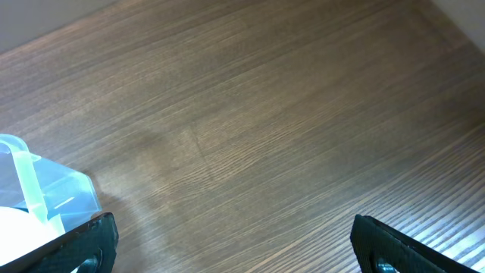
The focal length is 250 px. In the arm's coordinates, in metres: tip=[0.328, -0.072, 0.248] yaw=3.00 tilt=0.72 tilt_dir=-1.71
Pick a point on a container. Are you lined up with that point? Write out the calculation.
Container: at (48, 189)
Going straight down, the gripper lands at: (240, 214)
Offset right in the picture ≈ -0.211 m
Offset up in the picture ≈ 0.023 m
Picture right, in the arm's axes = (cos(yaw), sin(yaw)) = (cos(3.00), sin(3.00)) = (-0.990, 0.141)
Picture up, in the arm's axes = (-sin(yaw), cos(yaw)) = (-0.141, -0.990)
Move = offset right × picture right + offset up × picture up = -0.211 × (-0.990, 0.141) + 0.023 × (-0.141, -0.990) = (0.206, -0.053) m
Goal = tip + move = (0.328, -0.072) + (0.206, -0.053) = (0.534, -0.125) m
Distance to move = √(0.206² + (-0.053)²) = 0.213 m
Lined up (within 0.02 m)? 0.213 ≥ 0.02, so no
